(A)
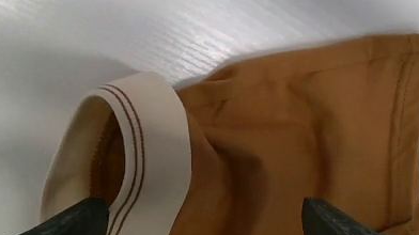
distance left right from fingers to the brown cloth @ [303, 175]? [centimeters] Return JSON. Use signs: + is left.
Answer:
{"left_cm": -4.9}
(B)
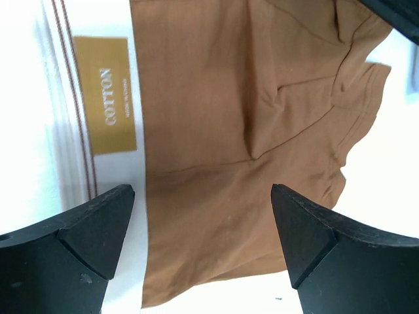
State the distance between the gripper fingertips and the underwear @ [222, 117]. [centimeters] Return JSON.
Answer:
{"value_cm": 4.5}
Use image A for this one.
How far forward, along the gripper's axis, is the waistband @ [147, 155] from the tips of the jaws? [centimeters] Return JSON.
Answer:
{"value_cm": 1.5}
